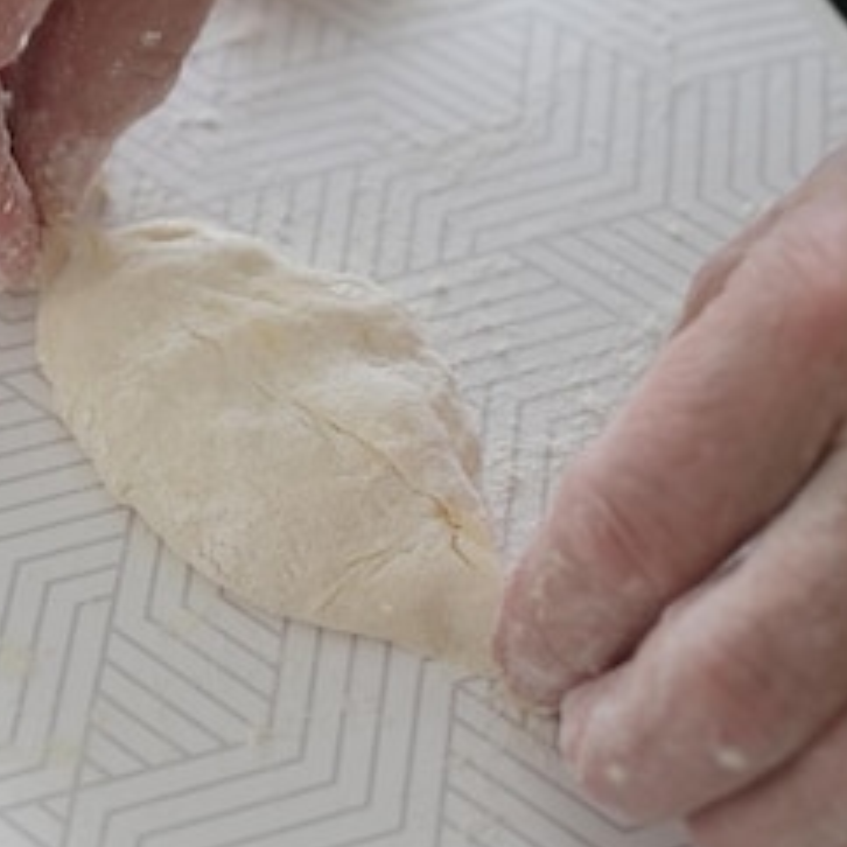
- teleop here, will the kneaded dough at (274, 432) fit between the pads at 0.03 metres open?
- No
